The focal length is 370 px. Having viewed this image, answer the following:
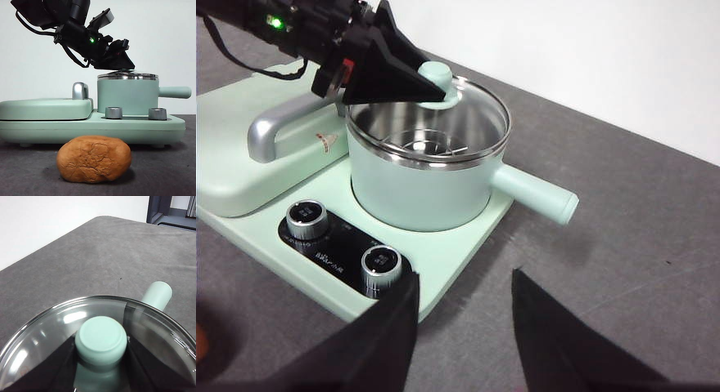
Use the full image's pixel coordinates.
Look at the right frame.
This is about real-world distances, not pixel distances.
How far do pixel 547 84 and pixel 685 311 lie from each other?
1.581 feet

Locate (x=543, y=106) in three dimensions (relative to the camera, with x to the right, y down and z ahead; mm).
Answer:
(150, -172, 712)

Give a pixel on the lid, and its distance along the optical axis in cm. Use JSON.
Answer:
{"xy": [436, 74], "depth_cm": 32.0}

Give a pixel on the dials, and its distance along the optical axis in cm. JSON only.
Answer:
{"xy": [382, 268], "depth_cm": 30.2}

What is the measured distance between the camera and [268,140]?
0.338 m

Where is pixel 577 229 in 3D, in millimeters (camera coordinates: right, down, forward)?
(146, 46, 478)

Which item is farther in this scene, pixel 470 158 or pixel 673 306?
pixel 673 306

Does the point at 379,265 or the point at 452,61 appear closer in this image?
the point at 379,265

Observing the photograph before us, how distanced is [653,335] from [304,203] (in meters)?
0.367

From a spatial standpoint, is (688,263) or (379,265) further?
(688,263)

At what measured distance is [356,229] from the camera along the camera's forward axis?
0.346 meters

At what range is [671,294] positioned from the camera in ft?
1.389

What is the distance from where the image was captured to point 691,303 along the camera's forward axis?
0.418 meters

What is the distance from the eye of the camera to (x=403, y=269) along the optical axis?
322 millimetres

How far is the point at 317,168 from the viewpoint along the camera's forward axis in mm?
391

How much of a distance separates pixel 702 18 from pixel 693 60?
6.3 cm

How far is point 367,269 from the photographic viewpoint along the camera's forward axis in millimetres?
299

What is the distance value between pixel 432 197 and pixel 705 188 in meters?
0.487

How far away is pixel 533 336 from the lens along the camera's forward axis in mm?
95
